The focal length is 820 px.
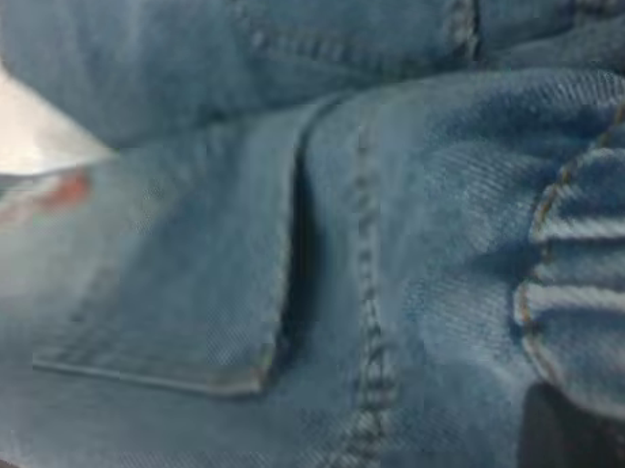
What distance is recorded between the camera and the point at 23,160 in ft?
1.965

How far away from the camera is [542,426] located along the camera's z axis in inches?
4.32

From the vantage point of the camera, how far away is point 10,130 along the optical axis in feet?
1.941

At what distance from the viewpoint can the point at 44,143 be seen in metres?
0.555

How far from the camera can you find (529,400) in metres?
0.118
